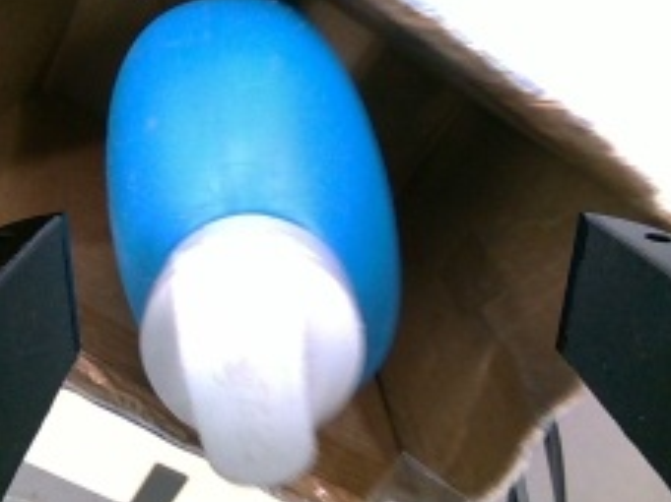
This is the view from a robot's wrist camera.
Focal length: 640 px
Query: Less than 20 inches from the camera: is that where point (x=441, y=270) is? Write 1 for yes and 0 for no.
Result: 1
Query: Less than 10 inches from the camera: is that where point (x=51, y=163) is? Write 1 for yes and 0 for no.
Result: 1
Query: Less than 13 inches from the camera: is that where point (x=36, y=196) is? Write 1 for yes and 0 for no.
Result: 1
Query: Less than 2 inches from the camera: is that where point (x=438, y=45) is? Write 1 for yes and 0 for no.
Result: 0
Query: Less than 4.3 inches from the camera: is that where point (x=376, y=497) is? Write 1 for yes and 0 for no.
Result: 0
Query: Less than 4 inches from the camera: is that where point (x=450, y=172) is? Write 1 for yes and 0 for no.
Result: 0
